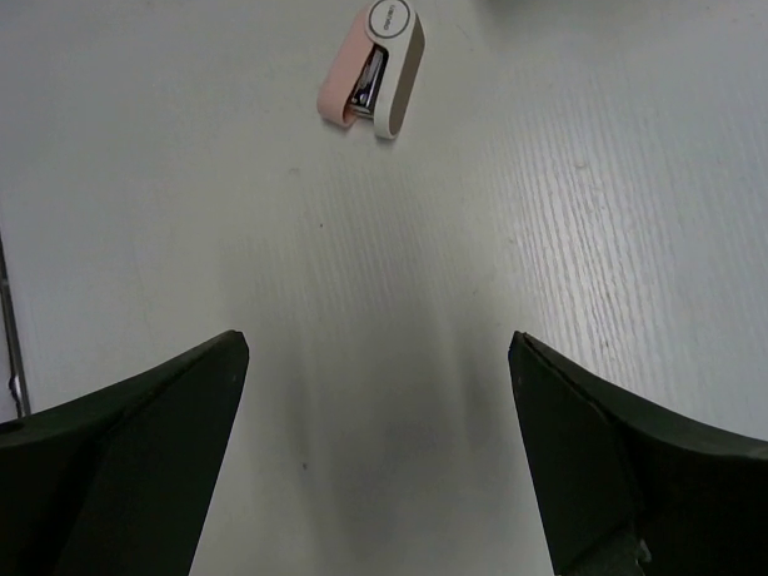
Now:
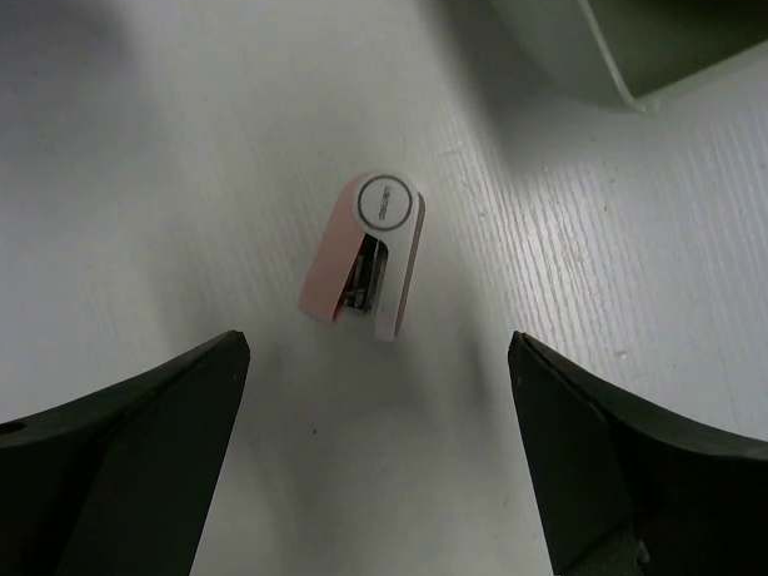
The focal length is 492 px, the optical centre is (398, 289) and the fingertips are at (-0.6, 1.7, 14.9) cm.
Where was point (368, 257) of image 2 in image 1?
[374, 67]
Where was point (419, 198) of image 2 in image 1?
[416, 15]
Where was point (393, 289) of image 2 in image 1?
[389, 83]
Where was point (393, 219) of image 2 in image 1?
[394, 29]
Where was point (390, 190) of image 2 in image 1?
[394, 8]
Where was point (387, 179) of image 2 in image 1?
out of view
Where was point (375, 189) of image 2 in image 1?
[383, 7]
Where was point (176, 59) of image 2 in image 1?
out of view
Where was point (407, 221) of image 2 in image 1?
[405, 30]
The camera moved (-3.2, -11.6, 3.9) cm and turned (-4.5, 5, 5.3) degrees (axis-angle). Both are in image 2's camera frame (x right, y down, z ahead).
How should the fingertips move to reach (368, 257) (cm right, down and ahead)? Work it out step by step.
In image 1: (374, 67)
Lens distortion: small
Without the rotation = (374, 67) rotated by (4.5, -5, -5.3) degrees = (305, 22)
Parallax in y = 22 - 257 = -235 px
Pixels from centre = 22 - 289 = -267 px
Depth = (focal length · move down - pixels from centre · move ahead) / parallax = (492 · (-11.6) - (-267) · 3.9) / (-235) = (-5707.2 - (-1041.3)) / (-235) = -4665.9 / (-235) = 19.9 cm
Right of the camera = (x - centre x) · depth / focal length = (368 - 398) · 19.9 / 492 = -1.2 cm
Down from the camera = (y - centre y) · depth / focal length = (257 - 289) · 19.9 / 492 = -1.3 cm
Offset = (right, down, depth) - fingertips = (-1.2, -1.3, 19.9) - (-0.6, 1.7, 14.9) = (-0.6, -3.0, 5.0) cm
Would closing now pinch that exact spot? no
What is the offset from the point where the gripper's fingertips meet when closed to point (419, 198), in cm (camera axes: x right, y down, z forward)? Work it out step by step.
In image 1: (416, 15)
Lens distortion: small
Without the rotation = (416, 15) rotated by (4.5, -5, -5.3) degrees = (344, -37)
Parallax in y = -37 - 198 = -235 px
Pixels from centre = -37 - 289 = -326 px
Depth = (focal length · move down - pixels from centre · move ahead) / parallax = (492 · (-11.6) - (-326) · 3.9) / (-235) = (-5707.2 - (-1271.4)) / (-235) = -4435.8 / (-235) = 18.9 cm
Right of the camera = (x - centre x) · depth / focal length = (419 - 398) · 18.9 / 492 = 0.8 cm
Down from the camera = (y - centre y) · depth / focal length = (198 - 289) · 18.9 / 492 = -3.5 cm
Offset = (right, down, depth) - fingertips = (0.8, -3.5, 18.9) - (-0.6, 1.7, 14.9) = (1.4, -5.2, 4.0) cm
Would closing now pinch that exact spot? no
